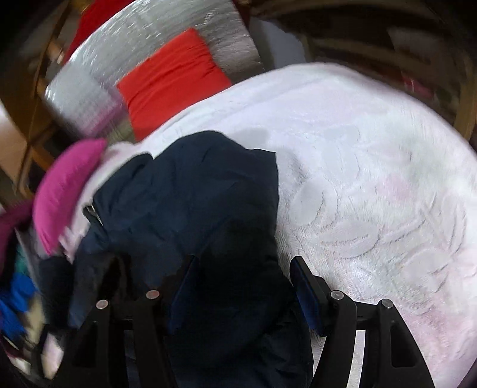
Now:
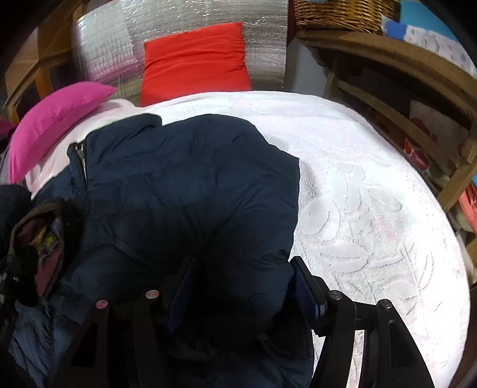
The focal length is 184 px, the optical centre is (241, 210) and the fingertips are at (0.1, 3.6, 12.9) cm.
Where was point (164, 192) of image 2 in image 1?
[161, 227]
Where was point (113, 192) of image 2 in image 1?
[127, 238]
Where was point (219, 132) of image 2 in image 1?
[191, 155]
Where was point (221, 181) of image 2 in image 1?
[199, 204]
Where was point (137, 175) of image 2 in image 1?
[139, 218]
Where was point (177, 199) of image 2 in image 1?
[171, 231]
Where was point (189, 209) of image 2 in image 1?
[180, 237]
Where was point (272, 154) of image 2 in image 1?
[240, 158]
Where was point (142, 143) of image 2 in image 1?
[136, 186]
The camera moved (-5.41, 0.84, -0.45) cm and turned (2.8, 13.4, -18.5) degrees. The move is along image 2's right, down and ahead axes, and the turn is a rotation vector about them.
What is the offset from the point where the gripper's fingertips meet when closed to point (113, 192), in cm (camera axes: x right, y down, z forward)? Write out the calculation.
In image 1: (127, 238)
Lens distortion: significant, but it mostly cancels in the depth
Corrected for the turn = (127, 238) rotated by (-2.8, -13.4, 18.5) degrees = (50, 200)
Disparity in x = 50 - 113 = -63 px
Pixels from centre = 50 - 241 = -191 px
Depth = (focal length · move right - pixels from centre · move ahead) / disparity = (184 · (-5.41) - (-191) · (-0.45)) / (-63) = (-995.44 - 85.95) / (-63) = -1081.39 / (-63) = 17.2 cm
Right of the camera ≈ -14.7 cm
Down from the camera ≈ -2.0 cm
Offset = (right, down, depth) - fingertips = (-14.7, -2.0, 17.2) - (0.1, 3.6, 12.9) = (-14.8, -5.6, 4.3) cm
Is that point where the fingertips would close? no
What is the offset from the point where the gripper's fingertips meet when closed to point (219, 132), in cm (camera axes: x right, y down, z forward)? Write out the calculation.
In image 1: (191, 155)
Lens distortion: small
Corrected for the turn = (191, 155) rotated by (-2.8, -13.4, 18.5) degrees = (164, 139)
Disparity in x = 164 - 219 = -55 px
Pixels from centre = 164 - 241 = -77 px
Depth = (focal length · move right - pixels from centre · move ahead) / disparity = (184 · (-5.41) - (-77) · (-0.45)) / (-55) = (-995.44 - 34.65) / (-55) = -1030.09 / (-55) = 18.7 cm
Right of the camera ≈ -2.4 cm
Down from the camera ≈ -8.5 cm
Offset = (right, down, depth) - fingertips = (-2.4, -8.5, 18.7) - (0.1, 3.6, 12.9) = (-2.5, -12.1, 5.8) cm
Is that point where the fingertips would close? no
